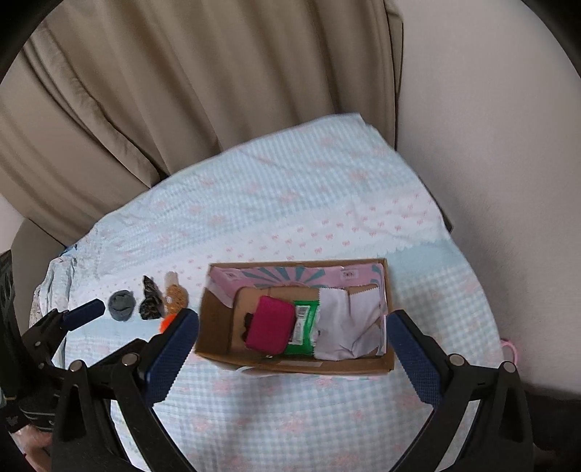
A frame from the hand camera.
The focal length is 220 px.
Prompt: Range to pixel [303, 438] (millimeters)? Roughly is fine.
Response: 281

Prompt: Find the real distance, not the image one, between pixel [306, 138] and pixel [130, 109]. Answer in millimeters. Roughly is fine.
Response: 705

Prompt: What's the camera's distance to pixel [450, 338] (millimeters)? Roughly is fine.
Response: 303

